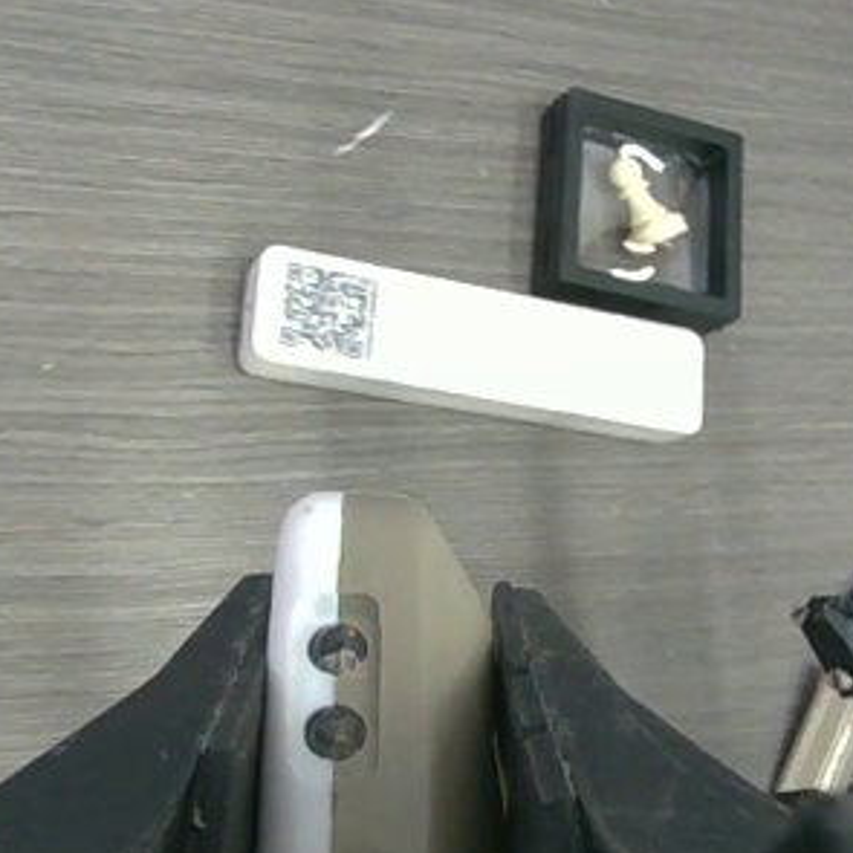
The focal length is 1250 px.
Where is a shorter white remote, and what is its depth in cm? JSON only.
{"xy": [351, 325], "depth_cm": 36.6}
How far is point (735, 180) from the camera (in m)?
0.431
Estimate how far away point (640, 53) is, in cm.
45.0
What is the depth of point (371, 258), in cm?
39.5
